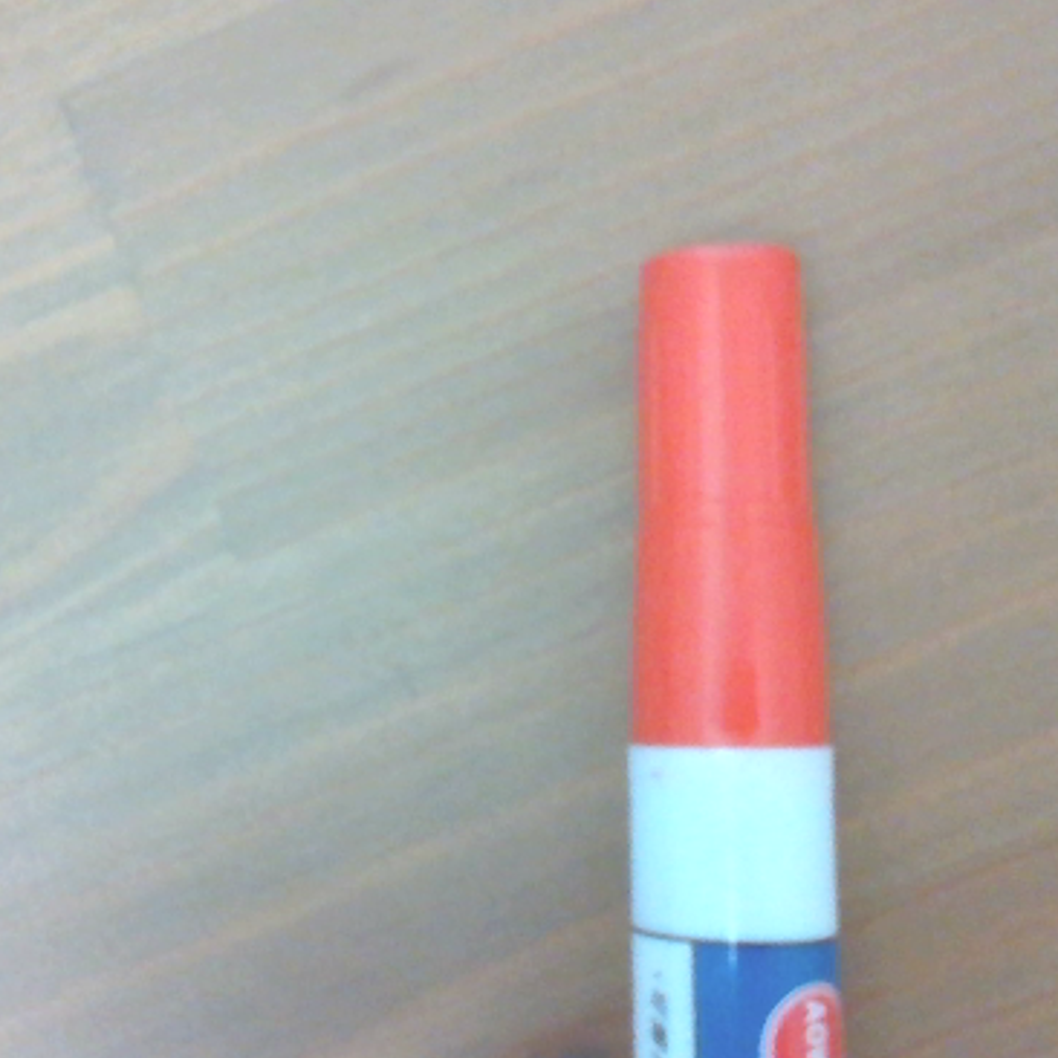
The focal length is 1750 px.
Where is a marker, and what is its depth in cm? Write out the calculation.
Pixel: (729, 741)
Opposite edges: (635, 742), (828, 739)
Size in pixels = sqrt((828 - 635)**2 + (742 - 739)**2) = 193 px
Real size ~ 1.5 cm
Distance from the camera = focal length * real size / size in pixels = 1750 * 1.5 / 193 = 13.6 cm
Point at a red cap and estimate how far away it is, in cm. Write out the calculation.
Pixel: (729, 582)
Opposite edges: (731, 247), (731, 744)
Size in pixels = 744 - 247 = 497 px
Real size ~ 4.0 cm
Distance from the camera = focal length * real size / size in pixels = 1750 * 4.0 / 497 = 14.1 cm
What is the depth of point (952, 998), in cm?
14.7
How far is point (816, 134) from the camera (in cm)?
15.3
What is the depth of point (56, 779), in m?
0.155
